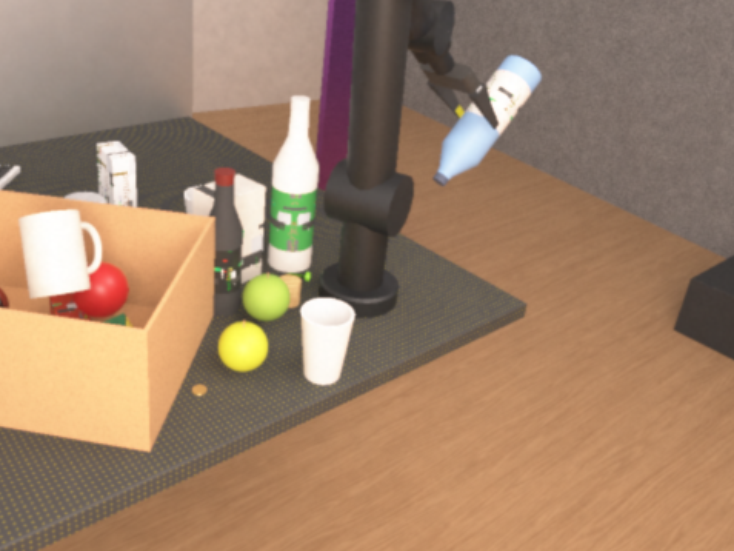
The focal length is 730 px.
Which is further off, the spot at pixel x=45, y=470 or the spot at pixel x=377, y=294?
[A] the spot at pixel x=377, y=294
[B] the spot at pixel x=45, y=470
A
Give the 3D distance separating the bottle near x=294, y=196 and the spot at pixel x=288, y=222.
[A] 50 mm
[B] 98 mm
A
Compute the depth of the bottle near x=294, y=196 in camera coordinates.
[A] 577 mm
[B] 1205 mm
B
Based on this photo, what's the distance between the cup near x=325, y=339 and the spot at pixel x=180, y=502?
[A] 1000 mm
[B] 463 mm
A
